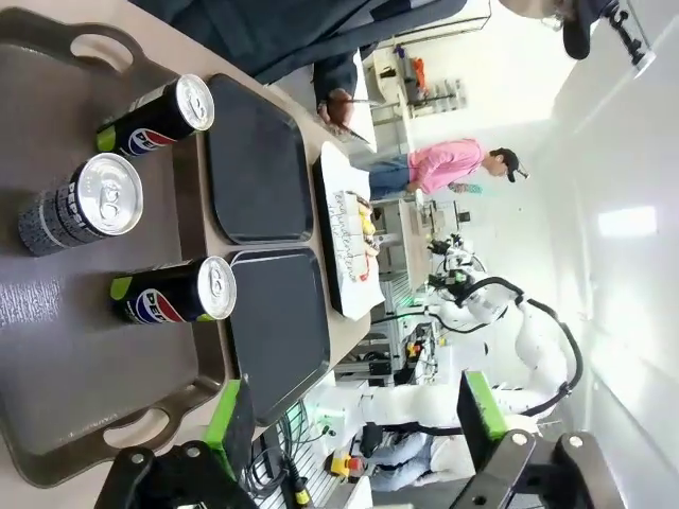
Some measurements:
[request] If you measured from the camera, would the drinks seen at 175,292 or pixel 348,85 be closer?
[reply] the drinks seen at 175,292
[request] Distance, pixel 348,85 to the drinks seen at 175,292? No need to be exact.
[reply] about 0.6 m
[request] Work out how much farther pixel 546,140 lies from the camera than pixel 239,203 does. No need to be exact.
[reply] about 2.7 m
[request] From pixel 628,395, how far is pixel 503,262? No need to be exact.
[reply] about 1.9 m
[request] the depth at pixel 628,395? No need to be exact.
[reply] about 2.1 m
